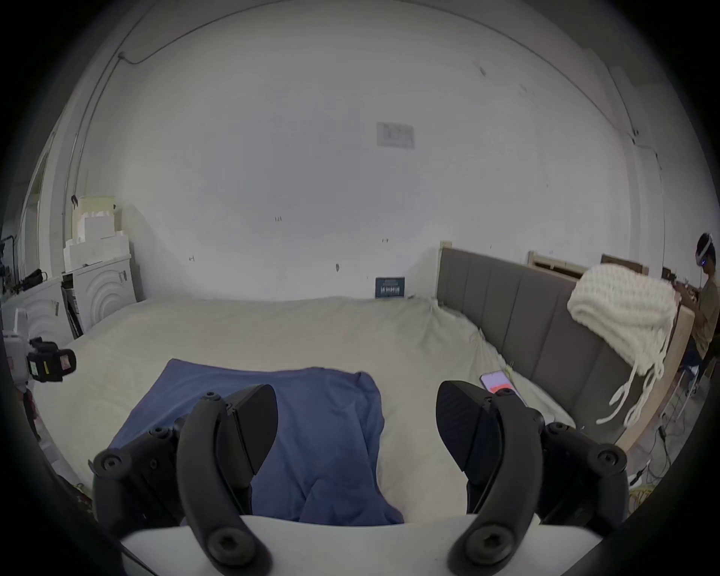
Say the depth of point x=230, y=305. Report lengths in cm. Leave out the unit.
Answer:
104.7
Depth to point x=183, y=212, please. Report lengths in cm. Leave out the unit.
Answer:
103.0
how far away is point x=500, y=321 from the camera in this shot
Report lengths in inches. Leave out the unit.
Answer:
24.0
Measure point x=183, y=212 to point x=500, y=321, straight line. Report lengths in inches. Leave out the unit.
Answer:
70.8
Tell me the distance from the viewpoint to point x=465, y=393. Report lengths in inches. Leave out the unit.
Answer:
3.2
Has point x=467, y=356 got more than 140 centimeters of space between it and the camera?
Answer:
No.
